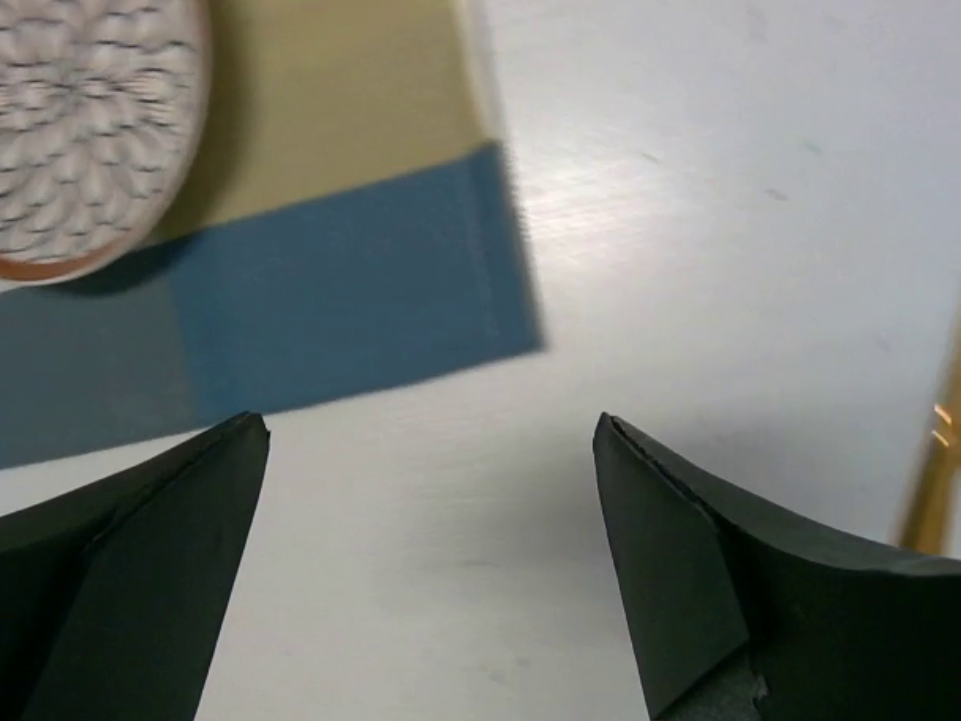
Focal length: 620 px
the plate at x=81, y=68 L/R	Left.
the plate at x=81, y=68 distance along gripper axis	0.24 metres.
